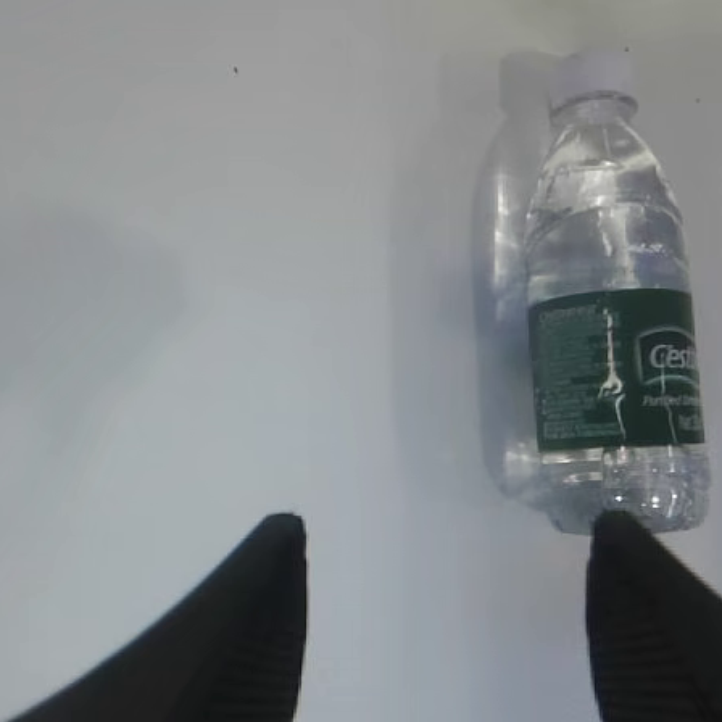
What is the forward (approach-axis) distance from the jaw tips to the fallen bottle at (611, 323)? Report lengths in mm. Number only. 154
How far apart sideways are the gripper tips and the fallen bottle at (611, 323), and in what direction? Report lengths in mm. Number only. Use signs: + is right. 57
